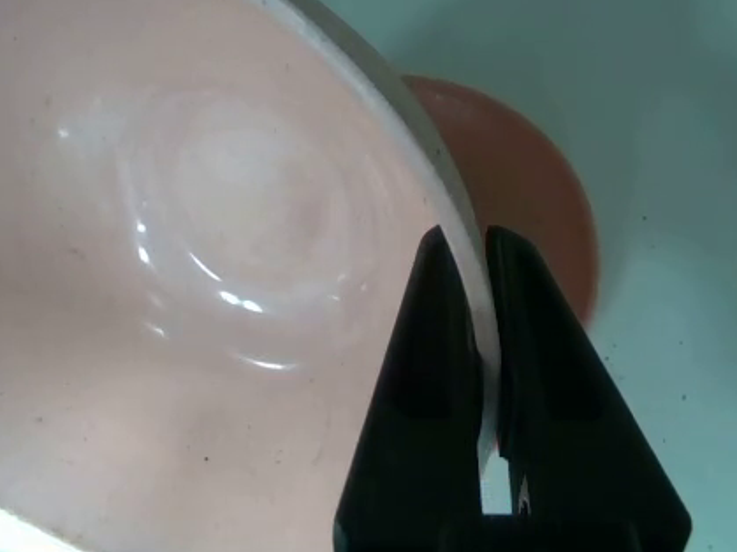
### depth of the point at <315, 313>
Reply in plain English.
The camera is separated from the point at <315, 313> by 17 centimeters.

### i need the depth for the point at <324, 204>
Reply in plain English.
The camera is separated from the point at <324, 204> by 16 centimeters.

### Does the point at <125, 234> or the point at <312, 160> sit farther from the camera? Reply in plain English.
Of the point at <125, 234> and the point at <312, 160>, the more distant from the viewpoint is the point at <125, 234>.

